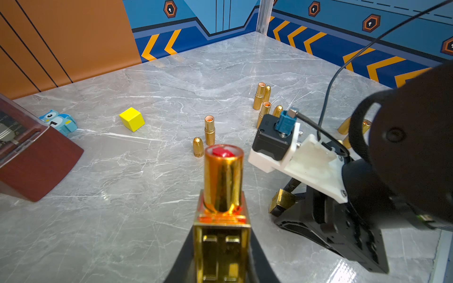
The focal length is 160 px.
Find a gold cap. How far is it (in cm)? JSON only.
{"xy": [199, 148], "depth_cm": 27.7}
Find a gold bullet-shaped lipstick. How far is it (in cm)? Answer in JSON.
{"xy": [260, 90], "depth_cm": 34.7}
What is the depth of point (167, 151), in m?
0.296
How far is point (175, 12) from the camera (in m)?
0.526
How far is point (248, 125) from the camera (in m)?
0.346
